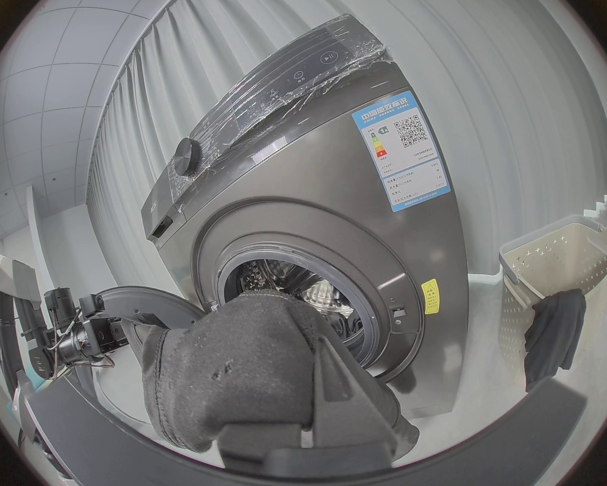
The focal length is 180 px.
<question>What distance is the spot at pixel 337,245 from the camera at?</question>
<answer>21.9cm</answer>
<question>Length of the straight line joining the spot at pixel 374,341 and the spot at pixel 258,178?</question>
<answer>29.6cm</answer>
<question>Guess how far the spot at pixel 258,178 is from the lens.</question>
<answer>20.8cm</answer>
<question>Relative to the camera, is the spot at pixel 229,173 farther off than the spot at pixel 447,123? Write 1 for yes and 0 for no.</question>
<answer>1</answer>
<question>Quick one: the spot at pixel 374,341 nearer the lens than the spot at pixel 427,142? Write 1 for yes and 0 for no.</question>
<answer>0</answer>
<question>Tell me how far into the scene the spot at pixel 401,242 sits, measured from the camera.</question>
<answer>18.1cm</answer>
